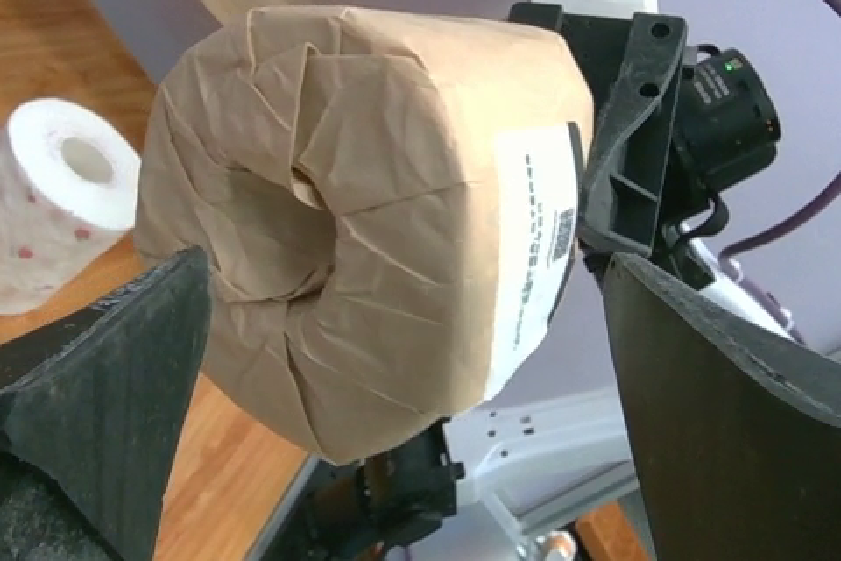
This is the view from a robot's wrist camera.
Operator: Shove the tan-wrapped paper towel roll at [360, 155] away from the white roll at [30, 211]: does it go right or left in this picture?
Robot: right
Operator: Seen from the camera, is the motion right or left when the hand shifts sideways from where the white roll at [30, 211] is to where the tan-wrapped paper towel roll at [360, 155] is?
Robot: right
Operator: Imagine walking toward the camera from a point far beyond both objects along its line of sight. Which would you reach first, the white roll at [30, 211] or the tan-wrapped paper towel roll at [360, 155]?
Robot: the white roll
